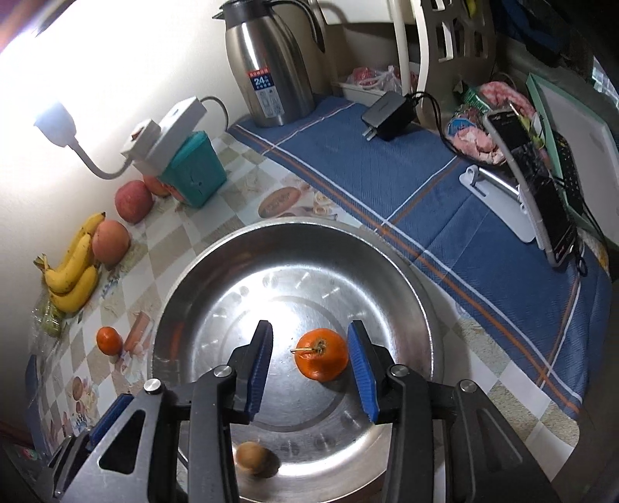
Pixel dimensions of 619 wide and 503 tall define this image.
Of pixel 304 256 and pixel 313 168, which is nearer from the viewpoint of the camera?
pixel 304 256

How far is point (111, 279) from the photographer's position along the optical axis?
286mm

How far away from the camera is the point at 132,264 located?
0.938 feet

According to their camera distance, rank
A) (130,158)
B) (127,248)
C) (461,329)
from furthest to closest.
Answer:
(127,248) > (130,158) > (461,329)

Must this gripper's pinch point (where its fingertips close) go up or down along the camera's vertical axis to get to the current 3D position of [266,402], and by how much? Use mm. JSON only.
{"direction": "down", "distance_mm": 71}

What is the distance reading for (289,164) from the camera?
0.298 m

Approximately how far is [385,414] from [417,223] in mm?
190

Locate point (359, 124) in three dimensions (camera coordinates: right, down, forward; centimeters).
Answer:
(8.0, -22.4, 32.0)

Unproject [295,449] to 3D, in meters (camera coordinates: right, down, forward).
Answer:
(-0.009, 0.139, 0.140)

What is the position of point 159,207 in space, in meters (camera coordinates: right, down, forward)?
(-0.256, -0.101, 0.343)

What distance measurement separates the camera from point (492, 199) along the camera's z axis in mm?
199

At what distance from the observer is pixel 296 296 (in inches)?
8.03

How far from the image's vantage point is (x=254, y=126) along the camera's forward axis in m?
0.400

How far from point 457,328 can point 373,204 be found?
145 mm

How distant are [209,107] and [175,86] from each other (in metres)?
0.089

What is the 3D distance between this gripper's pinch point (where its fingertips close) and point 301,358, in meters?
0.031

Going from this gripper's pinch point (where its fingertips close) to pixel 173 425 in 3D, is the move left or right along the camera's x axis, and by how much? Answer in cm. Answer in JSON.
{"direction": "left", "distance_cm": 4.9}

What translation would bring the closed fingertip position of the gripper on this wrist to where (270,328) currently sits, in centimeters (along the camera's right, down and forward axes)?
(-2.0, -0.5, -1.2)

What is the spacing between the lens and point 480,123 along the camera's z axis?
0.232m

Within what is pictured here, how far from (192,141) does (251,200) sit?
11.3 cm

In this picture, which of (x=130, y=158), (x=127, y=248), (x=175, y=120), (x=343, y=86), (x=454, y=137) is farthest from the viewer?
(x=343, y=86)

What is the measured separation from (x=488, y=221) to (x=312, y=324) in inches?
8.07

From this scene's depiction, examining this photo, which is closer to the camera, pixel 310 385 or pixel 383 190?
pixel 310 385

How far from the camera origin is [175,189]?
269 mm

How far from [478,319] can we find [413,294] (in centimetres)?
7.2

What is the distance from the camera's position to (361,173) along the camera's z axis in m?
0.259

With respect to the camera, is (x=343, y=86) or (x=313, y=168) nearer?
(x=313, y=168)
